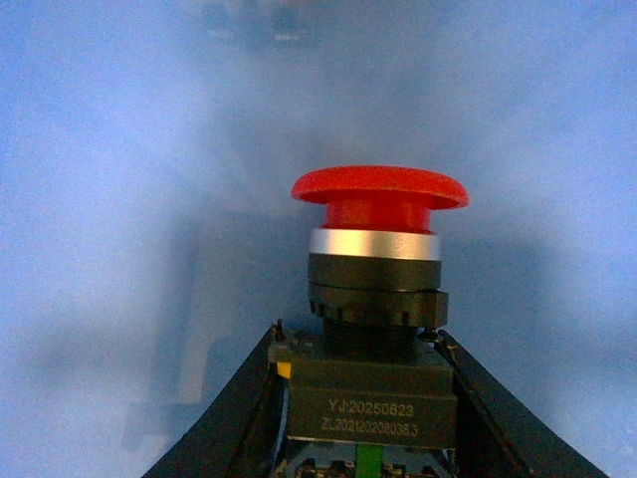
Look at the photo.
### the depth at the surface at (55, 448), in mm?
112 millimetres, roughly.

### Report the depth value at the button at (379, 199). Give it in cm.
About 8.4 centimetres from the camera.

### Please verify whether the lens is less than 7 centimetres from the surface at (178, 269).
No.

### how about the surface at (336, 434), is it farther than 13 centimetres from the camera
No.

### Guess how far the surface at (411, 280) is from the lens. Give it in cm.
Around 8.1 centimetres.

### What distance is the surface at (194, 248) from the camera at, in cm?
Its depth is about 11.7 centimetres.

